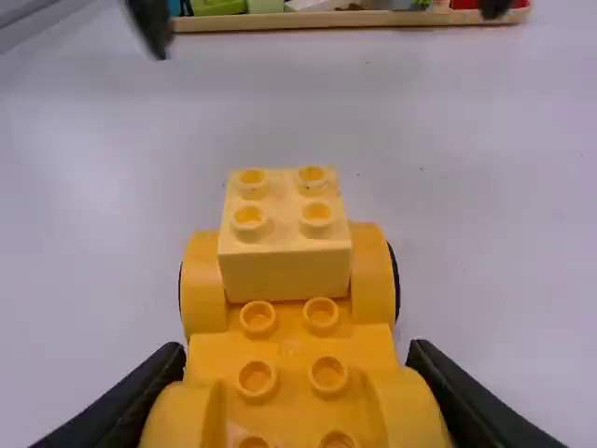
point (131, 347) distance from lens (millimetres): 113
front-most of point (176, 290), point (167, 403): point (167, 403)
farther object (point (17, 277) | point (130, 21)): point (130, 21)
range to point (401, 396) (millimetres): 72
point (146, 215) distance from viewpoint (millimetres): 159
